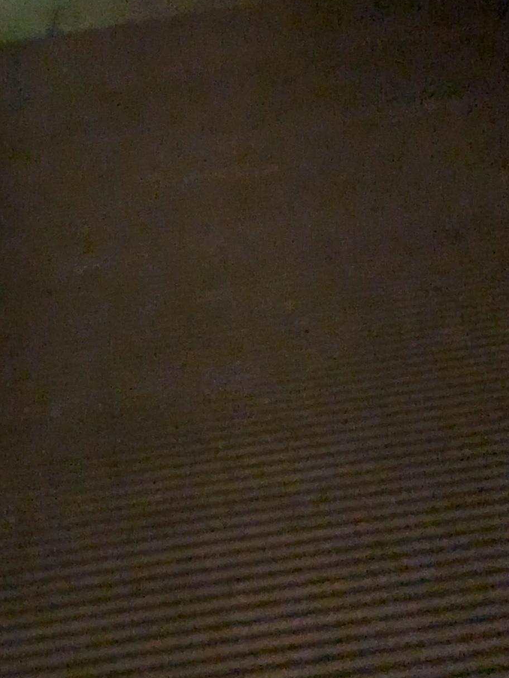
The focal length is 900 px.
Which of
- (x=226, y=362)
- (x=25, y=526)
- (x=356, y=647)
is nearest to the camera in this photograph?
(x=356, y=647)

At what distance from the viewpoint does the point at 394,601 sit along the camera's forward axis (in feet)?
5.27

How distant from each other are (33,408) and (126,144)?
1510mm

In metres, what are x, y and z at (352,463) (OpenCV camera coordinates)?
(0.20, 0.26, 1.90)

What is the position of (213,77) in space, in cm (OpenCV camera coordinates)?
(-17, -110, 382)

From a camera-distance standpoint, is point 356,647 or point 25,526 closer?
point 356,647

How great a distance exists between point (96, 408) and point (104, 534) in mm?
399

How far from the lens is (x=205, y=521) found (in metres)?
1.80

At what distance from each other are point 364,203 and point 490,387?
94cm

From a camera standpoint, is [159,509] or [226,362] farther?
[226,362]

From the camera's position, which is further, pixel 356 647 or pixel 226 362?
pixel 226 362

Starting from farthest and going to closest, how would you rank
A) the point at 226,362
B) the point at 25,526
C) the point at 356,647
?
1. the point at 226,362
2. the point at 25,526
3. the point at 356,647

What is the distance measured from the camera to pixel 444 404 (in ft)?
6.62

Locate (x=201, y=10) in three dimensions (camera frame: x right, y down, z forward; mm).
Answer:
(-271, -1667, 4593)

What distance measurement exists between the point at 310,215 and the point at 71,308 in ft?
2.61

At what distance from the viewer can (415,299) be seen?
2.36 m

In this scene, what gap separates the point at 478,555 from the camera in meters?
1.68

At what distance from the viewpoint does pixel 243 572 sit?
5.53 feet

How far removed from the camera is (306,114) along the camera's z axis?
3397 mm

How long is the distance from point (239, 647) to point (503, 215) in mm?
1620

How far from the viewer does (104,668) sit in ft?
5.04

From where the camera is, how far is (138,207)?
2.91 metres

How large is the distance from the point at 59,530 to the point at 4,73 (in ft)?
9.72
